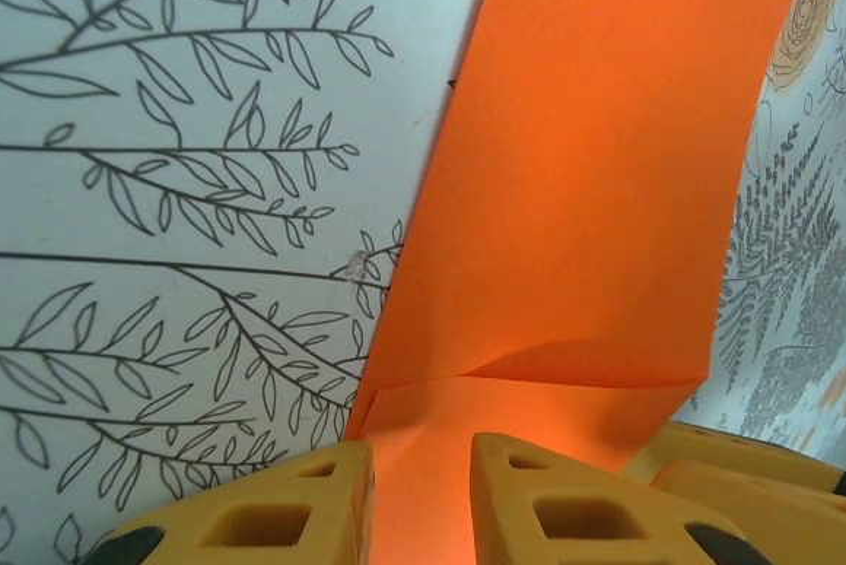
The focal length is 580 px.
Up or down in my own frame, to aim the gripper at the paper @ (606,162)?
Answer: up
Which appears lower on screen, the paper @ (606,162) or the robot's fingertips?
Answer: the robot's fingertips
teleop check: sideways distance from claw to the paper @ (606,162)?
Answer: right by 0.034 m
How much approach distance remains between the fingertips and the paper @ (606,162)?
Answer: approximately 0.034 m
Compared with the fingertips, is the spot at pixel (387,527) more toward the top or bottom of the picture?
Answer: bottom
